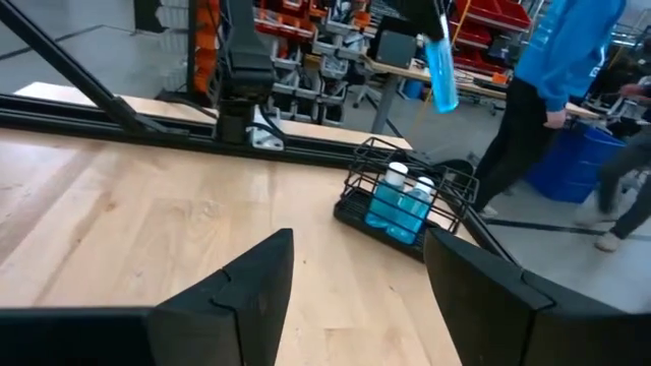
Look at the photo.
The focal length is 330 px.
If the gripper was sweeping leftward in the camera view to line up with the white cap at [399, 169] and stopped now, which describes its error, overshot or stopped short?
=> overshot
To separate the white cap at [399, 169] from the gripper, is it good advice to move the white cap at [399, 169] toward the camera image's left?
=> no
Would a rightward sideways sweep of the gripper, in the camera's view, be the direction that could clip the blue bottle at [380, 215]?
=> yes
